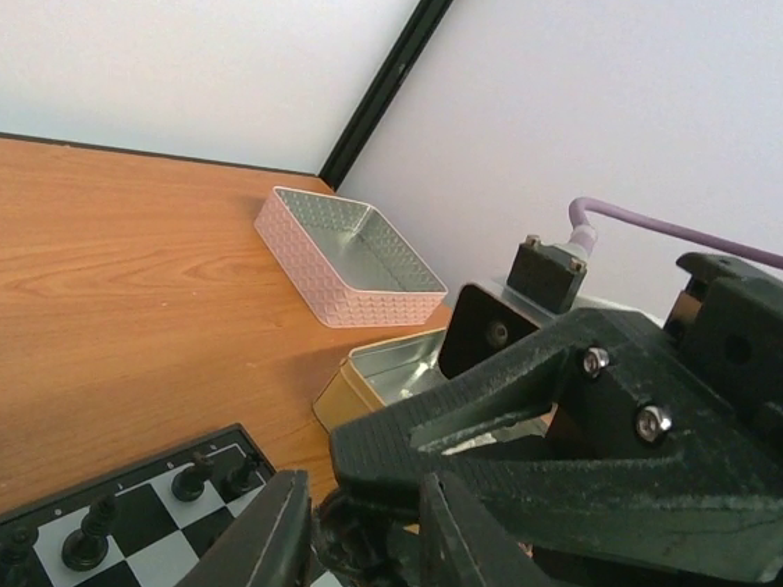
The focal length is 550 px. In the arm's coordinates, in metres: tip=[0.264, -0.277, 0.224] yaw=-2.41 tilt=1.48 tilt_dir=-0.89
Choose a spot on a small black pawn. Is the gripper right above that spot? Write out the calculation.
Small black pawn: pixel (86, 547)
Where the gripper would land: (365, 509)
Error right in the picture ≈ -0.038 m
Error up in the picture ≈ 0.089 m, after correcting for the viewing angle (in raw pixels, the point is below the landing spot)
Picture right, in the arm's axes = (cos(yaw), sin(yaw)) = (cos(-2.41), sin(-2.41)) = (-0.744, -0.668)
Picture up, in the arm's axes = (-sin(yaw), cos(yaw)) = (0.668, -0.744)
Move = error right * picture right + error up * picture up = -0.038 * (-0.744, -0.668) + 0.089 * (0.668, -0.744) = (0.088, -0.041) m
New position = tip + move = (0.264, -0.277) + (0.088, -0.041) = (0.352, -0.318) m
Length of the move = sqrt(0.088^2 + (-0.041)^2) = 0.097 m
Lined up (within 0.02 m)? 0.097 >= 0.02, so no
